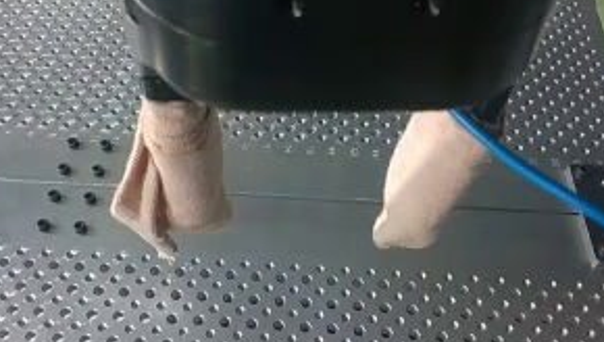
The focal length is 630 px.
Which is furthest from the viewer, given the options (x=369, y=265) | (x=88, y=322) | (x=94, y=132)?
(x=94, y=132)

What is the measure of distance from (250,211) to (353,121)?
14.2 cm

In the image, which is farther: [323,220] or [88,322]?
[323,220]

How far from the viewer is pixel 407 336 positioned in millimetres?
472

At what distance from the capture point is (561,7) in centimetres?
73.2

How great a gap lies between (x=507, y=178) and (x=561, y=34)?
0.732 feet

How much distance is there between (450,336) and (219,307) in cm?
17.3

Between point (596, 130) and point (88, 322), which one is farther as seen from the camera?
point (596, 130)

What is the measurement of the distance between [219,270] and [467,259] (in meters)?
0.200

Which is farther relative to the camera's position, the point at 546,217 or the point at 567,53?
the point at 567,53

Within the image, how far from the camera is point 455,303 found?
0.492 m

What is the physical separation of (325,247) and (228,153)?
132 millimetres

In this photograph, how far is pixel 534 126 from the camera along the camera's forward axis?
2.018 ft

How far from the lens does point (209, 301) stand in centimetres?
48.3

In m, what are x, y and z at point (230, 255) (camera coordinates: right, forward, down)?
(-0.058, 0.511, 0.069)

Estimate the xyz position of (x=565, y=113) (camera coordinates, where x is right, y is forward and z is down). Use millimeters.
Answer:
(254, 628, -55)

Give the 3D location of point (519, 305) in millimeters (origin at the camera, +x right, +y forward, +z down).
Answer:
(166, 495, 103)

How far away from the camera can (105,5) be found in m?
0.707

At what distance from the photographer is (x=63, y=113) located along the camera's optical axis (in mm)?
602

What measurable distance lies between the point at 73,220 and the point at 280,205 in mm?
174

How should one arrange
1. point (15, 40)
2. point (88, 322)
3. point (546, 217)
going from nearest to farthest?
point (88, 322) → point (546, 217) → point (15, 40)

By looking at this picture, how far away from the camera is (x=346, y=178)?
56.6cm

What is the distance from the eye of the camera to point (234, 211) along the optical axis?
538mm
